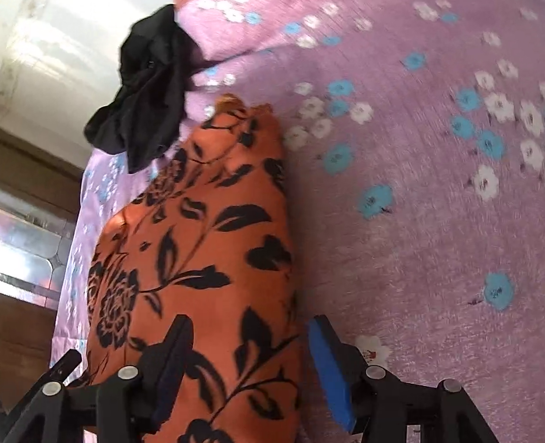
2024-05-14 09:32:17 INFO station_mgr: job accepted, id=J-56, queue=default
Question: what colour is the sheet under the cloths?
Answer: Pinkish purple

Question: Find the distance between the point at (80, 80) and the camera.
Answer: The scene depth at the point at (80, 80) is 0.682 m.

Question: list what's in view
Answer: Folded patterned cloth, black cloth, floral sheet, gripper fingers

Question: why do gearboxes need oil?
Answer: Oil cuts friction and wear between the gear teeth and helps carry heat away.

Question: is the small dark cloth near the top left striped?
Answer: No, it's plain

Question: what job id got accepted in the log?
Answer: J-56

